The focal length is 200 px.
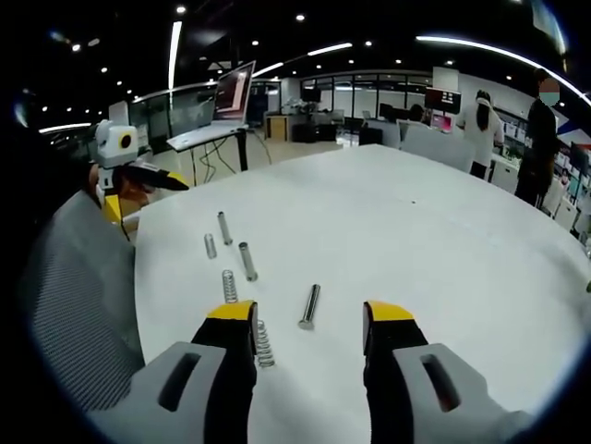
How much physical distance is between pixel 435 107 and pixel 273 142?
374.9 cm

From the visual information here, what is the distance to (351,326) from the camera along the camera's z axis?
189mm

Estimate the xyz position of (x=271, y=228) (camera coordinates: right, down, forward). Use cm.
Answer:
(-5.8, 1.8, 35.9)

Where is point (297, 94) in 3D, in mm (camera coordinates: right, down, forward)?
(-157, -3570, 4815)

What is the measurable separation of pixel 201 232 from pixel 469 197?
784 mm

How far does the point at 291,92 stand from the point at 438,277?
5900 millimetres

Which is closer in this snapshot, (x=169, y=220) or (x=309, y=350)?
(x=309, y=350)

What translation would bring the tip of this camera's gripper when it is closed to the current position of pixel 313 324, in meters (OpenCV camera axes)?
(0.007, 0.055, 0.071)

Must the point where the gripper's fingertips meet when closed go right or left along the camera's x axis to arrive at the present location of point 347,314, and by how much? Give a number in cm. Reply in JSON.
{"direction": "right", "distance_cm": 4.8}

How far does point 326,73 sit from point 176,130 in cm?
456.1

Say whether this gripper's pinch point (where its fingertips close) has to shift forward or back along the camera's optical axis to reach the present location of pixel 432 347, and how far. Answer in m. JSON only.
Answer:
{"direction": "back", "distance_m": 0.074}

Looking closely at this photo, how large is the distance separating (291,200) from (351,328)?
0.326 meters

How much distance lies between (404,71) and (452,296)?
550.6 centimetres

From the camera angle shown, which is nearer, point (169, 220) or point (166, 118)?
point (169, 220)

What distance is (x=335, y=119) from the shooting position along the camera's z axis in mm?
4605

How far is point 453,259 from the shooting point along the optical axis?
26.2 centimetres

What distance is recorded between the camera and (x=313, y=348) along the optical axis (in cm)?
17.0

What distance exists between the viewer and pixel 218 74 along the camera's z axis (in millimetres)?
4091

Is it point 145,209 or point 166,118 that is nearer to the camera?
point 145,209

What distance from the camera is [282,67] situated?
4.400 m

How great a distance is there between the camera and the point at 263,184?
1.798 ft

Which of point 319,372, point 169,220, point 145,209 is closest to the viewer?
point 319,372

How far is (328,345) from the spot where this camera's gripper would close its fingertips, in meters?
0.087

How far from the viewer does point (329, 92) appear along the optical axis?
4654 mm

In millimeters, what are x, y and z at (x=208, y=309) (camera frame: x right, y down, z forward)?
(-120, 114, 207)

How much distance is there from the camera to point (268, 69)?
438.1 centimetres

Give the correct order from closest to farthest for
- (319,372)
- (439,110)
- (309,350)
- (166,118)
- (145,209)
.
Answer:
(319,372), (309,350), (145,209), (439,110), (166,118)
